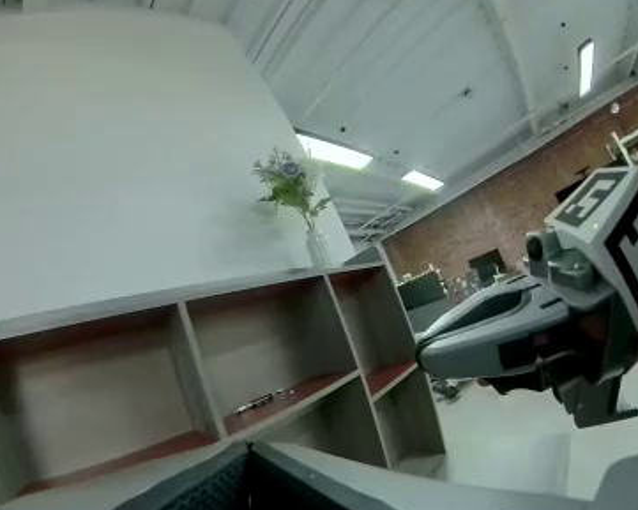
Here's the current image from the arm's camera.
How far from the camera would you say pixel 205,461 is?
2.8 in
Guess how far pixel 460,198 is from the lens.
202.4 in
closer to camera: pixel 469,216 or pixel 313,73?
Pixel 313,73
Please identify which of pixel 306,457 and pixel 159,193 is nearest the camera.
Pixel 306,457
Depth to pixel 294,267, please.
28.8 in
